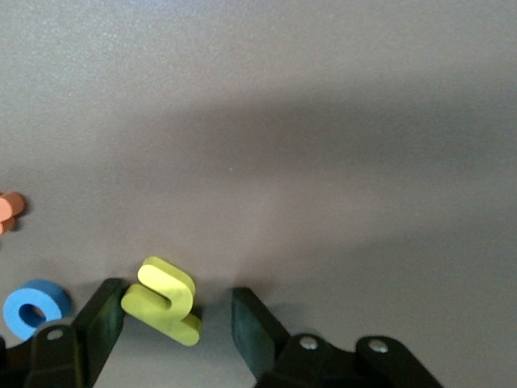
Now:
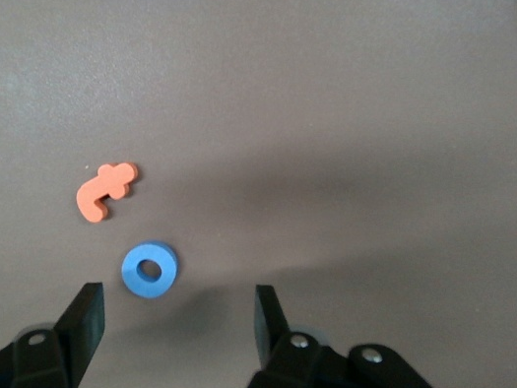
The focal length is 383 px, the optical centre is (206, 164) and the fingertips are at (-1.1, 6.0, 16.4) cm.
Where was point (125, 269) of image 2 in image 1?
[6, 312]
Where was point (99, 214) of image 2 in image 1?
out of view
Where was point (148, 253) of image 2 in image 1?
[30, 298]
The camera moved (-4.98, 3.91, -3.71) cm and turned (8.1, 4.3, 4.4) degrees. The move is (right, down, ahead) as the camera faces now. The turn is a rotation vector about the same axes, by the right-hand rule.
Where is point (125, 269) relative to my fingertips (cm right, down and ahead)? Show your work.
Match in image 1: (6, 312)
Lens distortion: small
With the camera's turn undone = (6, 312) rotated by (-8.1, -4.3, -4.4) degrees = (-33, 405)
Parallax in x = -33 - 125 = -158 px
Pixels from centre = -33 - 206 = -239 px
Depth = (focal length × move right - pixels from centre × move ahead) / parallax = (383 × (-4.98) - (-239) × (-3.71)) / (-158) = (-1907.34 - 886.69) / (-158) = -2794.03 / (-158) = 17.7 cm
Right of the camera = (x - centre x) × depth / focal length = (125 - 206) × 17.7 / 383 = -3.7 cm
Down from the camera = (y - centre y) × depth / focal length = (269 - 164) × 17.7 / 383 = 4.9 cm
From the fingertips = (right, down, depth) - fingertips = (-3.7, 4.9, 17.7) - (-1.1, 6.0, 16.4) = (-2.6, -1.1, 1.3) cm
Would the fingertips close on that exact spot? maybe
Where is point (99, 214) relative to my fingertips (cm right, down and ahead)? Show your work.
Match in image 1: out of view, so can't triangulate
Depth ≈ 17.2 cm
Right of the camera = (x - centre x) × depth / focal length = (99 - 206) × 17.2 / 383 = -4.8 cm
Down from the camera = (y - centre y) × depth / focal length = (214 - 164) × 17.2 / 383 = 2.2 cm
From the fingertips = (right, down, depth) - fingertips = (-4.8, 2.2, 17.2) - (-1.1, 6.0, 16.4) = (-3.7, -3.8, 0.8) cm
Would the fingertips close on that exact spot? no
